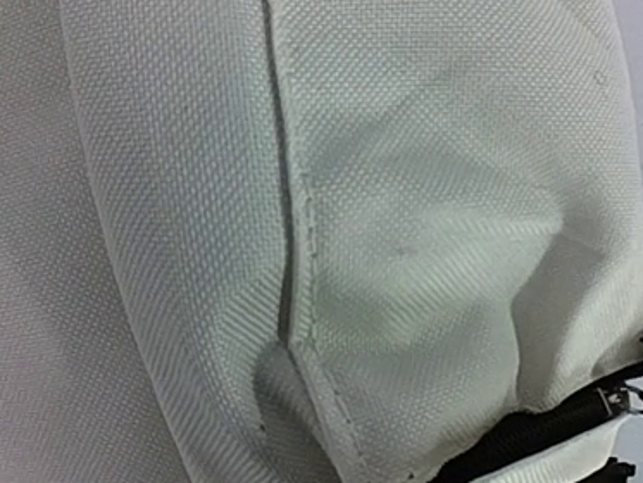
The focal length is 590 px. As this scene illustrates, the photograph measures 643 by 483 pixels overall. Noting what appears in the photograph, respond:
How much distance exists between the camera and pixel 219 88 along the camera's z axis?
0.319ft

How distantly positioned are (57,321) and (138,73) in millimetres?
62

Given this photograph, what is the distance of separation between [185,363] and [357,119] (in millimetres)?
54

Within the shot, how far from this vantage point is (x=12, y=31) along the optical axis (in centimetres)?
11.7

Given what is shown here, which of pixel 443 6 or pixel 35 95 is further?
pixel 35 95

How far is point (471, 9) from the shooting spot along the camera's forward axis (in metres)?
0.10

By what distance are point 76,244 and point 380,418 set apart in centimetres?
7.4

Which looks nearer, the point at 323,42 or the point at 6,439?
the point at 323,42

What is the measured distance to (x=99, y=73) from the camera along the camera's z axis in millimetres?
99

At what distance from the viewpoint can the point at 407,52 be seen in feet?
0.32

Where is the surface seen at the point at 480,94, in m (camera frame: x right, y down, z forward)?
(0.028, -0.027, 0.101)

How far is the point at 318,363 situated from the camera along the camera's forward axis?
0.329ft

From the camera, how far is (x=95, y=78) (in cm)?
9.9

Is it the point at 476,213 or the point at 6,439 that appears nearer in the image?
the point at 476,213

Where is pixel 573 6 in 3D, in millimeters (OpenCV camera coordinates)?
(49, -47, 102)

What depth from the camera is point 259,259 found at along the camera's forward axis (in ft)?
0.33

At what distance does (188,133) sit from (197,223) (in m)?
0.02

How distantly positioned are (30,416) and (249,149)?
0.09 m

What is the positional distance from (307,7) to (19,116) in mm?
72

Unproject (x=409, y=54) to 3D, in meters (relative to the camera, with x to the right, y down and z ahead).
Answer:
(0.015, -0.033, 0.099)

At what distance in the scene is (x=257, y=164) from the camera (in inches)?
3.91
